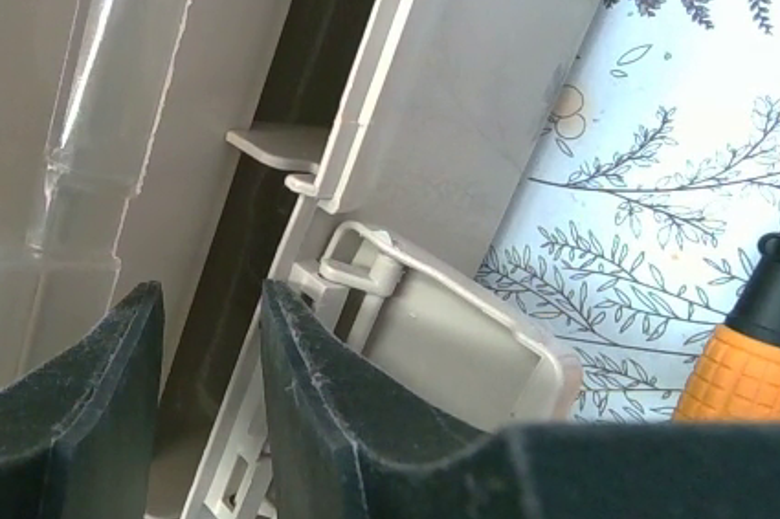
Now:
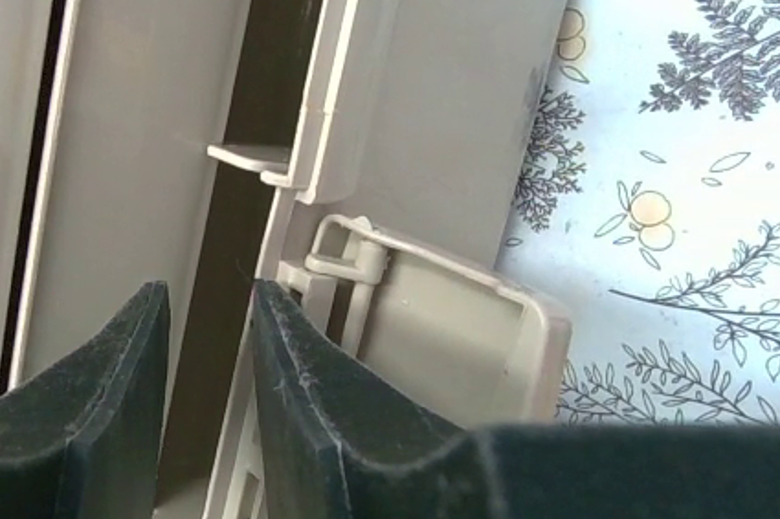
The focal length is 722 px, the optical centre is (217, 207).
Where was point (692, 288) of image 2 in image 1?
[599, 171]
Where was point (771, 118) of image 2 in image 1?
[670, 12]
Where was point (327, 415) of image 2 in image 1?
on the gripper
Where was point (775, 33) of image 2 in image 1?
out of view
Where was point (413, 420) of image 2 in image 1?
on the gripper
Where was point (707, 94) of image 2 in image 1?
out of view
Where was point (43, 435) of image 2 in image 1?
on the gripper
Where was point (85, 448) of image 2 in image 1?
on the gripper
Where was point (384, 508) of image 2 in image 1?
on the gripper
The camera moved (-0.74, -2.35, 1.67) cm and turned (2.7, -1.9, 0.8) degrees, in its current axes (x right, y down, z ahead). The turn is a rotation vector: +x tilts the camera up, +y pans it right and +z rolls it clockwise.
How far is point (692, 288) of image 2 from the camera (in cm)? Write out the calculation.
In image 1: (599, 171)
Lens distortion: small
With the camera's turn undone = (599, 171) rotated by (-2.7, 1.9, -0.8) degrees = (629, 199)
Shift in y = 199 - 288 = -89 px
Pixels from centre = 199 - 207 = -8 px
Depth = (focal length * move down - pixels from centre * move ahead) / shift = (722 * (-2.35) - (-8) * 1.67) / (-89) = (-1696.7 - (-13.36)) / (-89) = -1683.34 / (-89) = 18.9 cm
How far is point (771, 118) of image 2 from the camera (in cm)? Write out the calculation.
In image 1: (670, 12)
Lens distortion: too large to triangulate
Depth by eye ≈ 17.4 cm
